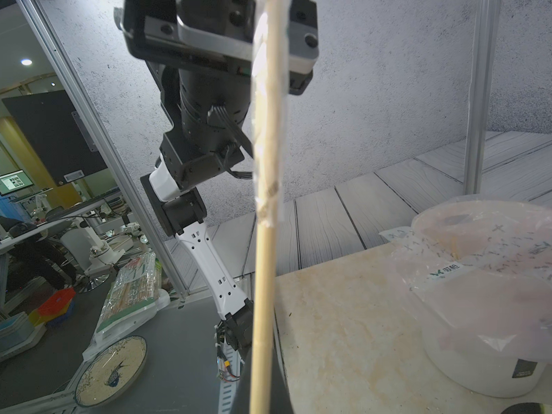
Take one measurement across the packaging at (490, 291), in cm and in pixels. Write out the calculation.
True span ≈ 22.2 cm
Endpoints: (482, 353), (503, 201)
Span in the image = sqrt((503 - 482)^2 + (353 - 201)^2) = 153 px
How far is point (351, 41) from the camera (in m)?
0.57
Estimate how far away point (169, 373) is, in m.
0.56
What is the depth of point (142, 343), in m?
0.63
